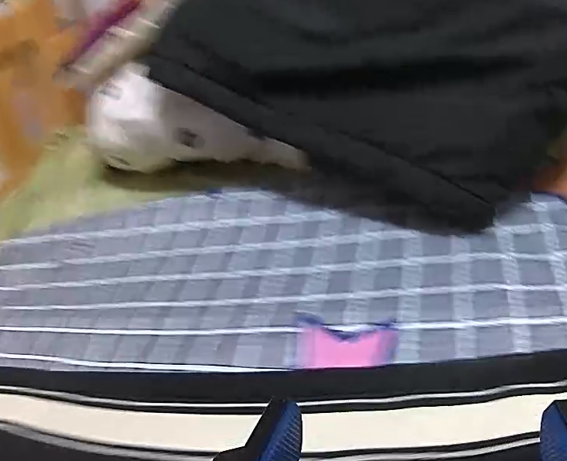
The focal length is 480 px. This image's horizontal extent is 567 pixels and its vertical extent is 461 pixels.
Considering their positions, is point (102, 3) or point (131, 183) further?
point (102, 3)

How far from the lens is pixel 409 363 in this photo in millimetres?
294

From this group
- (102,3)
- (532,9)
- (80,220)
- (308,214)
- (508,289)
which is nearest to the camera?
(508,289)

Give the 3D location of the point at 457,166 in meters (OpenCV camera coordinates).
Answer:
(0.149, -0.058, 0.395)

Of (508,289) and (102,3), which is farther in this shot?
(102,3)

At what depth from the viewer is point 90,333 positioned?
46.1cm

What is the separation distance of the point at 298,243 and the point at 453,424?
256mm

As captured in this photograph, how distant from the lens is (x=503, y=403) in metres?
0.248

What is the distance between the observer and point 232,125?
58.7 cm

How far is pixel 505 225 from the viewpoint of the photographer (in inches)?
15.97

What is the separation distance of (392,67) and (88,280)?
0.410 m

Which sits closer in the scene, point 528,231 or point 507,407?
point 507,407

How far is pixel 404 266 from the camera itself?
399 millimetres

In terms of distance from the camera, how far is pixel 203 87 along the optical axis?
0.511 metres

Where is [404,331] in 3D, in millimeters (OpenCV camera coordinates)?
(89, 75, 341)

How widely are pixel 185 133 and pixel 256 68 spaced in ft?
0.548

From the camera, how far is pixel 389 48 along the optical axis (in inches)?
16.76

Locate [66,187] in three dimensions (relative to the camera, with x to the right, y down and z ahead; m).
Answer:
(-0.423, -0.089, 0.850)

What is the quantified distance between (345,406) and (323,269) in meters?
0.165

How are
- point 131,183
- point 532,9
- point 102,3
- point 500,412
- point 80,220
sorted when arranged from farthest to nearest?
point 102,3 > point 131,183 > point 80,220 > point 532,9 > point 500,412

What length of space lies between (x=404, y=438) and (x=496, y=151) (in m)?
0.262

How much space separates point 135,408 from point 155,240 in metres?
0.257

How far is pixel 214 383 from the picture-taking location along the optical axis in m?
0.335
